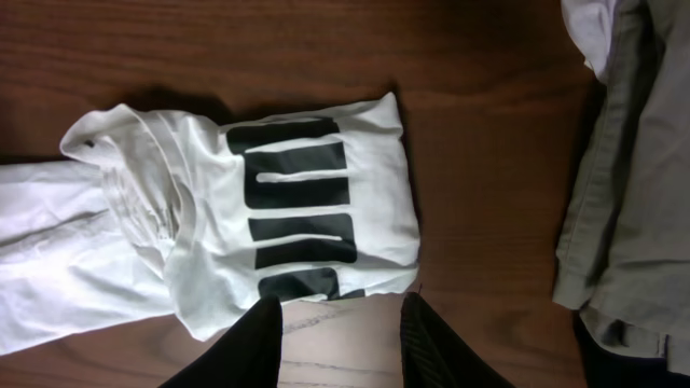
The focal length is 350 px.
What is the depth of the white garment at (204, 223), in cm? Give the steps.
True size: about 17.4 cm
Edges: (197, 117), (212, 334)
Apparent size = sqrt((212 - 197)^2 + (334 - 117)^2) = 218 px
Depth = focal length * true size / apparent size = 350 * 17.4 / 218 = 27.9 cm
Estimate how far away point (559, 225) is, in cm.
31.1
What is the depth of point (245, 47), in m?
0.295
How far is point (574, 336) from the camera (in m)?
0.325
